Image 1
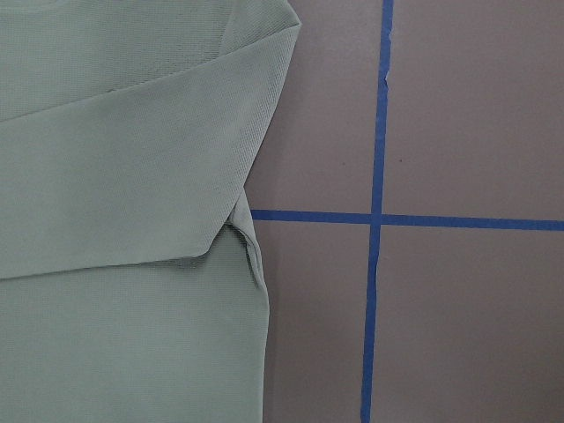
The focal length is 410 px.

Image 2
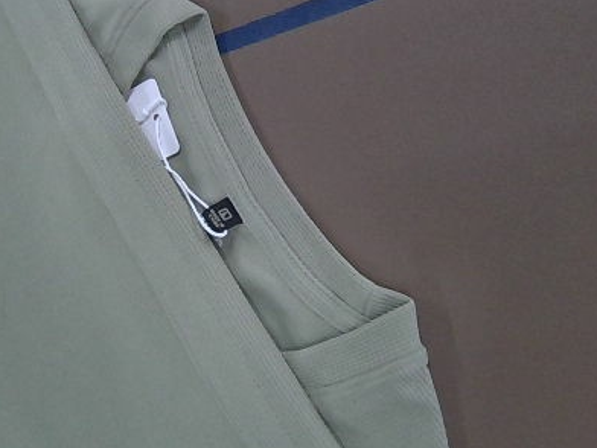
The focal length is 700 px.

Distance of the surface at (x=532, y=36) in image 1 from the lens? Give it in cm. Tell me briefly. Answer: 39.0 cm or so.
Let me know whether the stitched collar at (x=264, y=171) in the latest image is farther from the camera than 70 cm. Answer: no
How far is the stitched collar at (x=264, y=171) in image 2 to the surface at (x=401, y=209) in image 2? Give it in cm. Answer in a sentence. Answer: The distance is about 6.4 cm.
